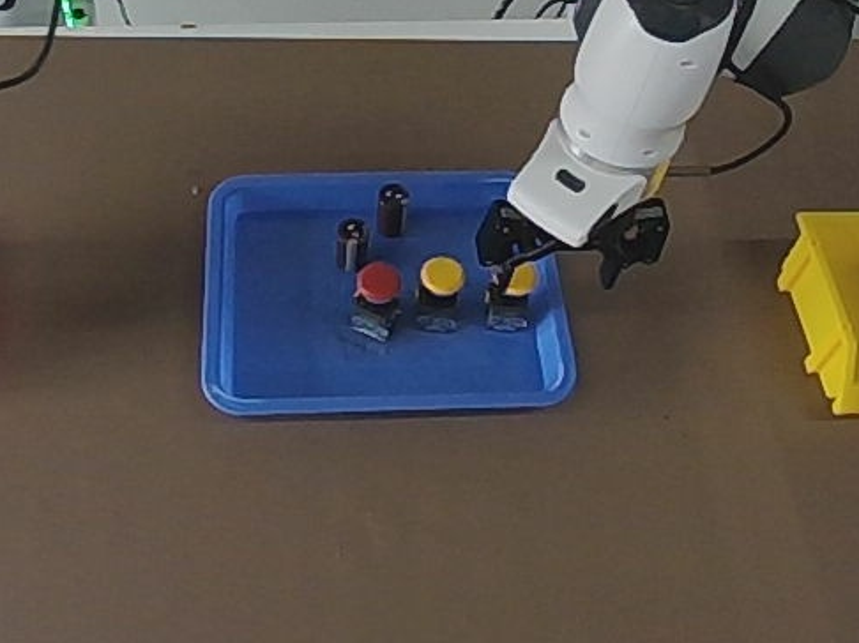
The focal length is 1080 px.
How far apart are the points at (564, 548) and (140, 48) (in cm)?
70.8
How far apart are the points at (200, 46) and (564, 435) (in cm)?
59.7
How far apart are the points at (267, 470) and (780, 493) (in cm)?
43.9
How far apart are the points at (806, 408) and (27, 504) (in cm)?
68.8
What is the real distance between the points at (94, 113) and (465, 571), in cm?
61.8
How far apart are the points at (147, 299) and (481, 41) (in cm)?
49.9
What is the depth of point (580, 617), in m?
0.866
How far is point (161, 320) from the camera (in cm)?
101.9
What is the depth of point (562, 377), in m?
0.969
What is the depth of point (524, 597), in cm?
87.5
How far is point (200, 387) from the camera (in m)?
0.974
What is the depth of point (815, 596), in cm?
87.8
